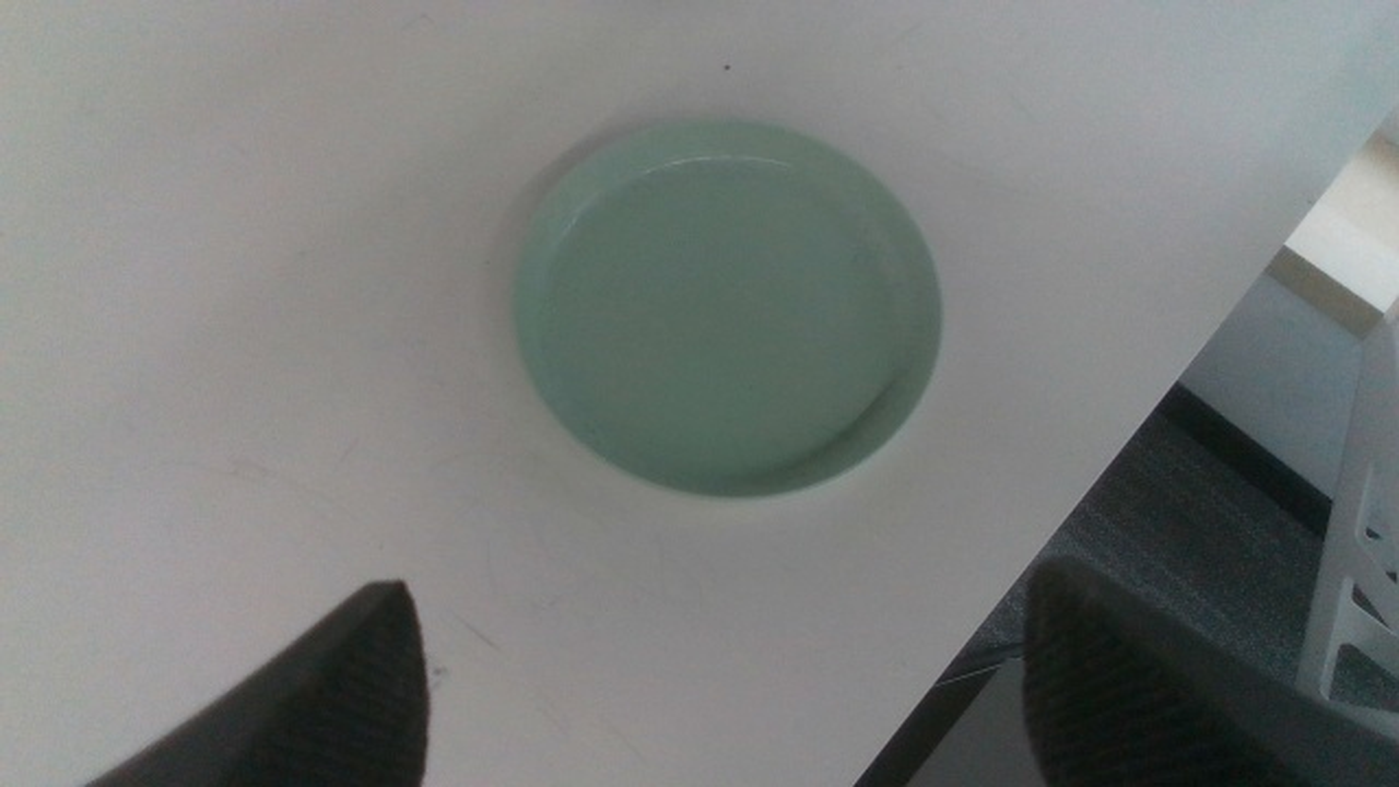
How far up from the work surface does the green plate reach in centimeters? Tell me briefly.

It's 1.8 cm tall.

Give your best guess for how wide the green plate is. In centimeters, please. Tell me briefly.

Best guess: 18.4 cm.

